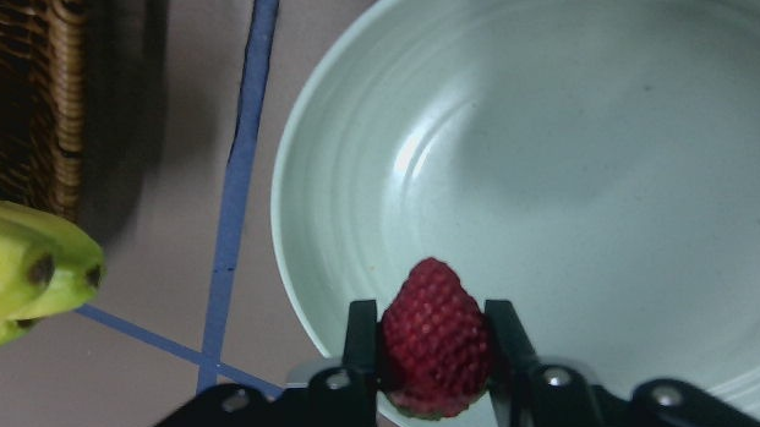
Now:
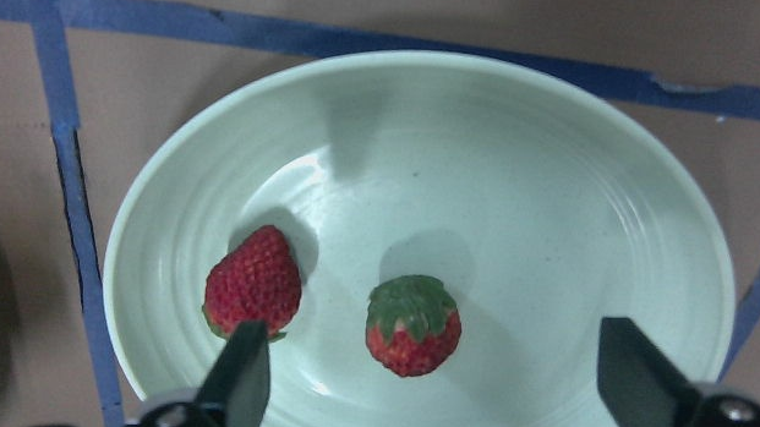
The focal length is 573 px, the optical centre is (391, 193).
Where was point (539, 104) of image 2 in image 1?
out of view
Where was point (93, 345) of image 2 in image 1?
[226, 202]
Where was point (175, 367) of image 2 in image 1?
[317, 239]
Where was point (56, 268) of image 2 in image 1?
[215, 111]
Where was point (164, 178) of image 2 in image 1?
[389, 19]
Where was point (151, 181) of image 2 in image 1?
[376, 19]
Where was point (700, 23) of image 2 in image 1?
out of view
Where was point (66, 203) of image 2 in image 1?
[249, 40]
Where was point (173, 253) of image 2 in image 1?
[357, 114]
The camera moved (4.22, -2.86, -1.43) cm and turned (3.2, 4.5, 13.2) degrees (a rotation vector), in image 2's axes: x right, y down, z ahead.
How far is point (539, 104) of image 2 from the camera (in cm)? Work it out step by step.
In image 1: out of view, so can't triangulate
Estimated depth ≈ 14.7 cm
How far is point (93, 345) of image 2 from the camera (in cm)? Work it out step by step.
In image 1: (226, 202)
Lens distortion: small
Without the rotation = (226, 202) rotated by (-3.2, -4.5, -13.2) degrees = (186, 278)
Parallax in x = 186 − 93 = 93 px
Pixels from centre = 186 − 391 = -205 px
Depth = (focal length × move right − pixels from centre × move ahead) / parallax = (573 × 4.22 − (-205) × (-1.43)) / 93 = (2418.06 − 293.15) / 93 = 2124.91 / 93 = 22.8 cm
